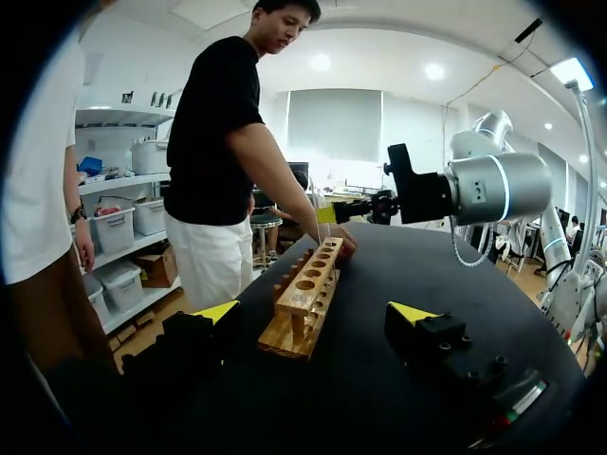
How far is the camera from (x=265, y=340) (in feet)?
0.72

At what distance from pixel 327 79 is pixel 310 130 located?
2.816 feet

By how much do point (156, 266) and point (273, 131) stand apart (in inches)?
105.76

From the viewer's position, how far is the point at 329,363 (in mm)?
201

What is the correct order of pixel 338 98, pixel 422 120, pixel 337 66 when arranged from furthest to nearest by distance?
pixel 338 98
pixel 422 120
pixel 337 66

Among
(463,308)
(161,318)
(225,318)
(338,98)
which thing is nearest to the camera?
(225,318)

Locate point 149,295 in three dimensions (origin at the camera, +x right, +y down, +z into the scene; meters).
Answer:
(-1.184, 0.462, 1.032)

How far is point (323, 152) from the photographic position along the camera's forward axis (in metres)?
2.78

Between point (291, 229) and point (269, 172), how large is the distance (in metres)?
1.85

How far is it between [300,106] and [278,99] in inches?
17.73

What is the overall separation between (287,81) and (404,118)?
1.74 m

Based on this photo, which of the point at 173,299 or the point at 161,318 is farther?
the point at 173,299

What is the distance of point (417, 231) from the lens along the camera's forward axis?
0.85 m

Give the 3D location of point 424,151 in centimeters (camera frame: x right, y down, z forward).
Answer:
(155.3, -112.1, 231.0)

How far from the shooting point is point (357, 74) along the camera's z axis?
186.7 centimetres

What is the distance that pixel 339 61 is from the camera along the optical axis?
1.61m

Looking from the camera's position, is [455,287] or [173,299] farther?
[173,299]

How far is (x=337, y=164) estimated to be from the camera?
9.042 ft

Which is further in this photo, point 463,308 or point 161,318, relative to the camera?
point 161,318

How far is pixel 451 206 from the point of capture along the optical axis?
8.59 inches

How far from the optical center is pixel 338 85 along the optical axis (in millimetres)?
2286

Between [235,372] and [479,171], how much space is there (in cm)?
38.5

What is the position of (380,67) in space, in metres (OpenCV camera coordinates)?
(0.767, -1.852, 1.592)
